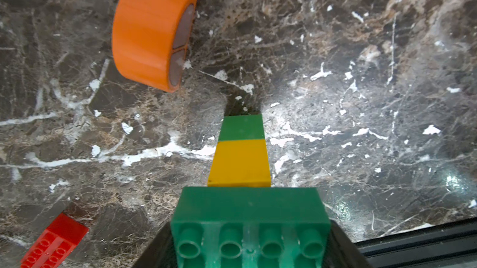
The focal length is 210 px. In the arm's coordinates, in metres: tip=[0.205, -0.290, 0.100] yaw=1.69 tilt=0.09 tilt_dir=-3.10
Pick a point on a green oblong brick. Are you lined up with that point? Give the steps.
Green oblong brick: pixel (241, 127)
Going straight down, the gripper lands at: (248, 233)
Error right in the picture ≈ -0.005 m
Error up in the picture ≈ 0.021 m
Picture right, in the arm's axes = (cos(yaw), sin(yaw)) = (cos(1.69), sin(1.69)) = (-0.119, 0.993)
Picture up, in the arm's axes = (-sin(yaw), cos(yaw)) = (-0.993, -0.119)
Move = error right · picture right + error up · picture up = -0.005 · (-0.119, 0.993) + 0.021 · (-0.993, -0.119) = (-0.020, -0.007) m
New position = tip + move = (0.205, -0.290) + (-0.020, -0.007) = (0.185, -0.297) m
Length of the move = √((-0.020)² + (-0.007)²) = 0.021 m
Lined up (within 0.02 m)? 0.021 ≥ 0.02, so no
